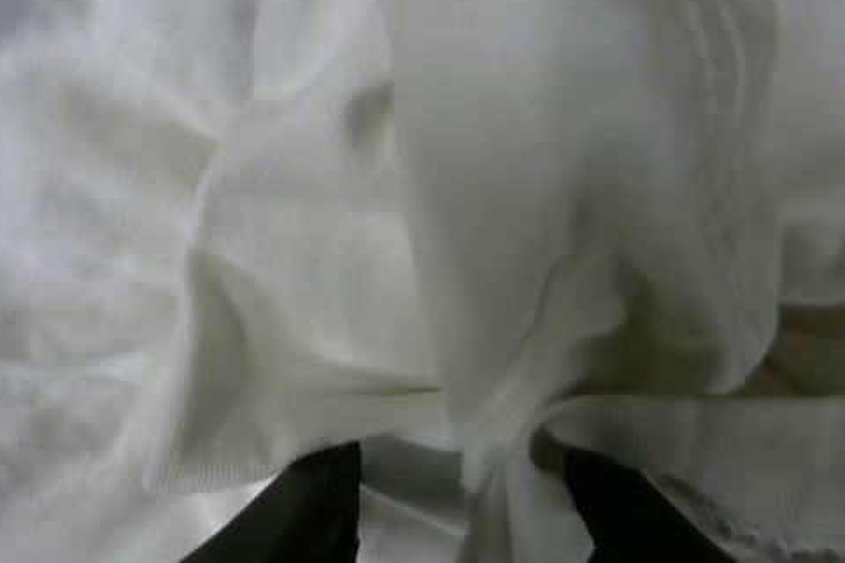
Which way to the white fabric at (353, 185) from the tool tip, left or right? Left
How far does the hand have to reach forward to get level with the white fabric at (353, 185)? Approximately 0.6 in
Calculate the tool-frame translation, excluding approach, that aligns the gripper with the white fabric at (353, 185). Left: 0.7 in, up: 1.6 in
